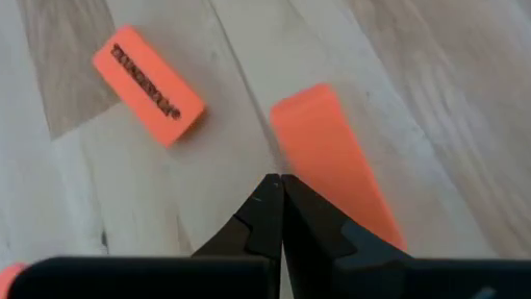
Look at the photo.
the orange eraser at (x=155, y=92), width -> Roughly 21 millimetres
Estimate depth: the orange eraser at (x=155, y=92). -> Roughly 123 millimetres
